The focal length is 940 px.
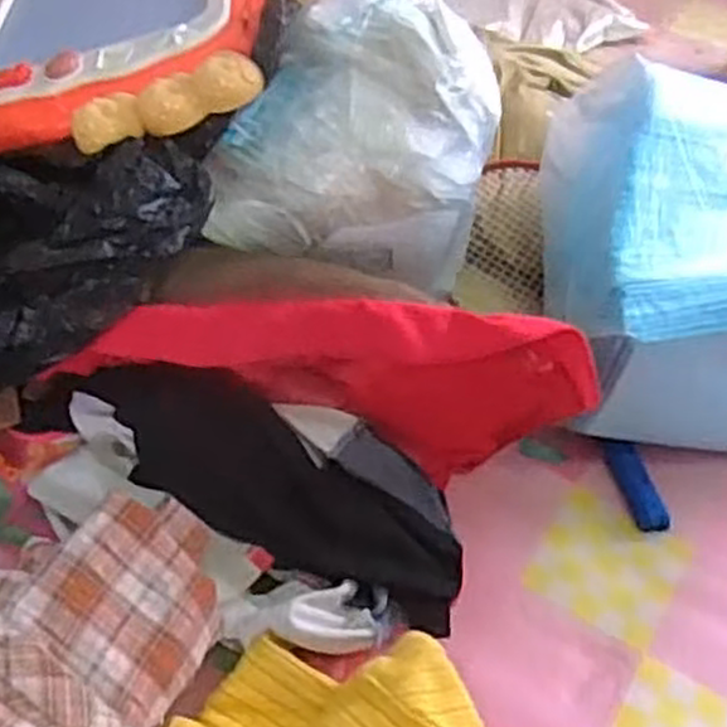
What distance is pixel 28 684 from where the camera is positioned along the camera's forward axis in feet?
1.91

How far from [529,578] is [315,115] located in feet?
1.35

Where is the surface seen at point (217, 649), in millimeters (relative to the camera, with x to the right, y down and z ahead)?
(-109, 213, 705)

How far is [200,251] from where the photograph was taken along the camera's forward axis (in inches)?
29.01

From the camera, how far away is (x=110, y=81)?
772 mm

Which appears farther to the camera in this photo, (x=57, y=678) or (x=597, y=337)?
(x=597, y=337)

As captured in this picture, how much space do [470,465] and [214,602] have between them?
10.91 inches

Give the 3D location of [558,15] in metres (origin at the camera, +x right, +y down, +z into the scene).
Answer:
(0.280, -0.499, 1.338)

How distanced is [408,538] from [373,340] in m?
0.16

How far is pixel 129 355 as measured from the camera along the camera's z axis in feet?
2.32

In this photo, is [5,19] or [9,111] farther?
[5,19]

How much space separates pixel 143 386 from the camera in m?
0.78

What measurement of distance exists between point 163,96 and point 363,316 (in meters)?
0.24

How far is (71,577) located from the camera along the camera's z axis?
62.5cm

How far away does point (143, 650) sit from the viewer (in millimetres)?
612

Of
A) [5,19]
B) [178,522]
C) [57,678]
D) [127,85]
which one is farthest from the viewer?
[5,19]

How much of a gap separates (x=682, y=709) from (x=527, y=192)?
51.3 centimetres

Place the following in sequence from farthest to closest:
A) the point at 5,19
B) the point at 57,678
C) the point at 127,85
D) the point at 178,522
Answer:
the point at 5,19, the point at 127,85, the point at 178,522, the point at 57,678

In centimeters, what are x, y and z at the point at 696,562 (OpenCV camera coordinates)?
(27.4, 16.4, 79.0)

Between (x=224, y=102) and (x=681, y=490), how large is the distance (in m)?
0.51

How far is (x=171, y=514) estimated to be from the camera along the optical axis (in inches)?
26.77

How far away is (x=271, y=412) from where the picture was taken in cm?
74.8
